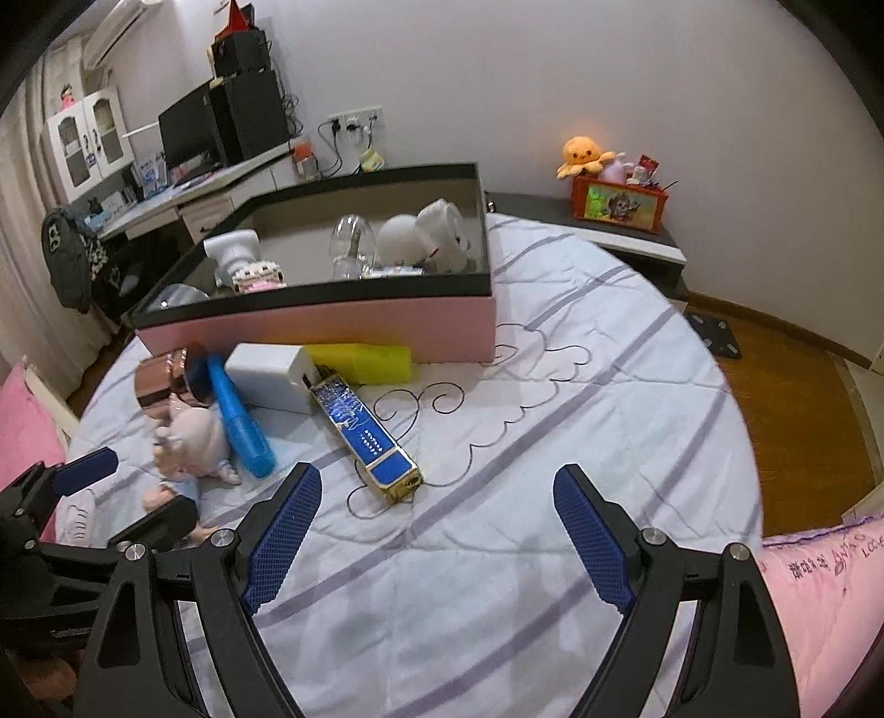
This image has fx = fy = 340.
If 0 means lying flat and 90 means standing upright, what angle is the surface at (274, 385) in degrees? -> 86 degrees
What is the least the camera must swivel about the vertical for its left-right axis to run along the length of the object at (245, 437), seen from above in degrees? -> 45 degrees
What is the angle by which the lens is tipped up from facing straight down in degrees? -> 44 degrees
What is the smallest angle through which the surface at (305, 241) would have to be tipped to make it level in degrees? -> 3 degrees
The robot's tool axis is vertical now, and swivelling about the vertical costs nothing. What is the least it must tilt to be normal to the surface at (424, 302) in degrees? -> 83 degrees
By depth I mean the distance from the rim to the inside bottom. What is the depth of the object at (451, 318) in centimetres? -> 5.1 cm
